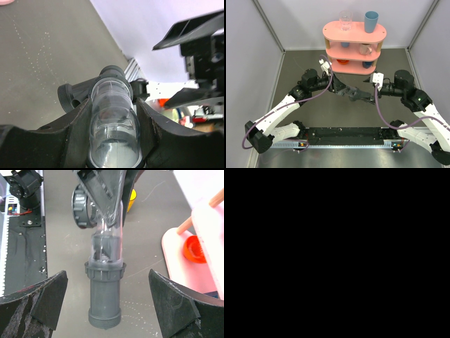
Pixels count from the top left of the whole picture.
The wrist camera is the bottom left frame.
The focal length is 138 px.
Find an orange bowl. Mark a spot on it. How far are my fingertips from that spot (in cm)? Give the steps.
Where the fingertips would meet: pixel (108, 273), depth ≈ 14.9 cm
Orange bowl: pixel (194, 248), depth ≈ 52.2 cm
Ahead = object depth - fingertip depth = 52.2 - 14.9 = 37.3 cm
Right of the fingertips ≈ 32.0 cm
Down from the fingertips ≈ -4.4 cm
Total distance = √(ahead² + right² + down²) = √(37.3² + 32.0² + (-4.4)²) = 49.3 cm
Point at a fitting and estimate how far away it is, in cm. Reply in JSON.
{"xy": [105, 299], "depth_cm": 20.7}
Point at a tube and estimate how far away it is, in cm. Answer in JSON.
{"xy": [105, 240], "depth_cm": 19.4}
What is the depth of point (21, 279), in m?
0.410
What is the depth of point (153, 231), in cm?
59.9
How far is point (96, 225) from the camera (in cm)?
21.5
